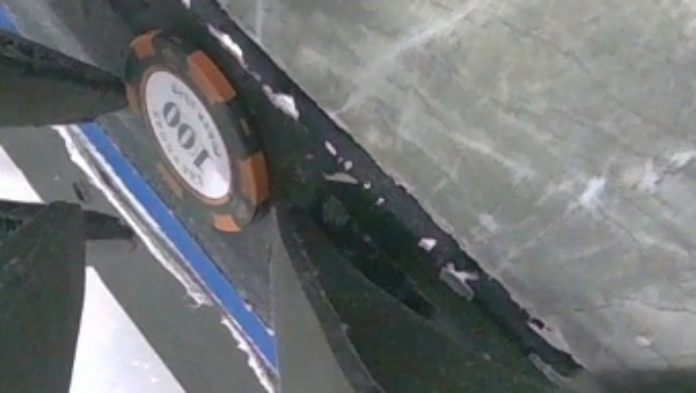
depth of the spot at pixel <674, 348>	10.6cm
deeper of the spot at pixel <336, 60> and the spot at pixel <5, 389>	the spot at pixel <336, 60>
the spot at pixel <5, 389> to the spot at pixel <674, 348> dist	7.3cm
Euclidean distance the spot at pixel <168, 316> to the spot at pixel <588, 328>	12.1cm
